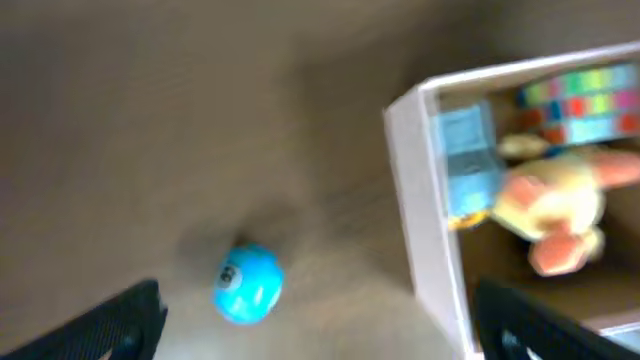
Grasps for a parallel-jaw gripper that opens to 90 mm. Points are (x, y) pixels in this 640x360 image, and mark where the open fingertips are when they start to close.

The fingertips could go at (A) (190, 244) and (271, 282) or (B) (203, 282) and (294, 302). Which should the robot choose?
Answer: B

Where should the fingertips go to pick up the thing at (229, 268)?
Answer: [[211, 258], [289, 300]]

